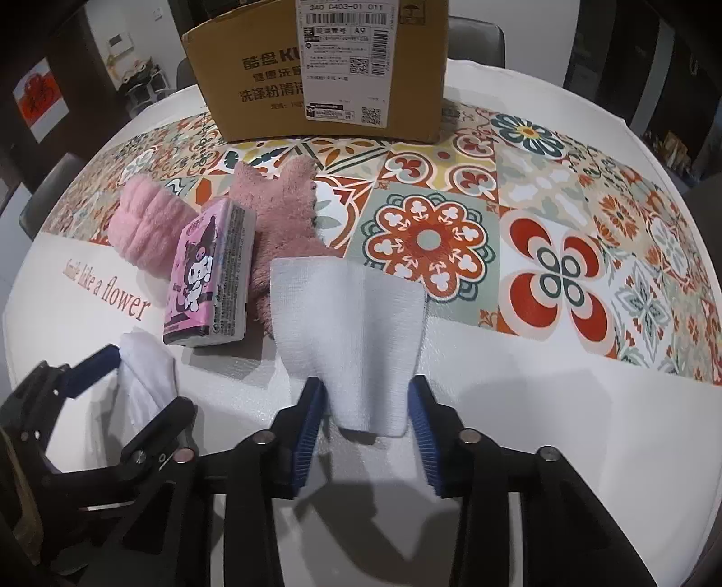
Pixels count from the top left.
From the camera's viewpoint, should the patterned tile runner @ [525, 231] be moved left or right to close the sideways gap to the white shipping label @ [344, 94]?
left

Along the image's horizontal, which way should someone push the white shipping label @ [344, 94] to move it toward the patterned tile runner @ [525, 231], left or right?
right

